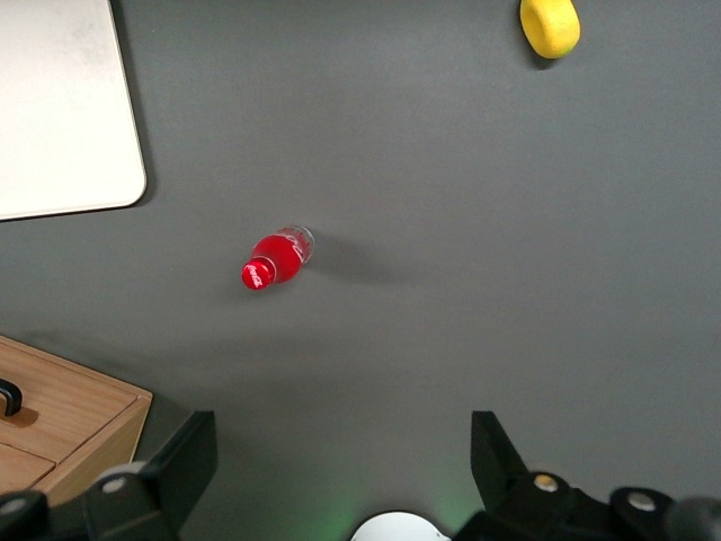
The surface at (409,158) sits 55 cm from the camera.
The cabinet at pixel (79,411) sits 53 cm from the camera.
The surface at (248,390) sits 62 cm from the camera.
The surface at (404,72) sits 53 cm from the camera.
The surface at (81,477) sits 48 cm from the camera.
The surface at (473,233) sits 57 cm from the camera.
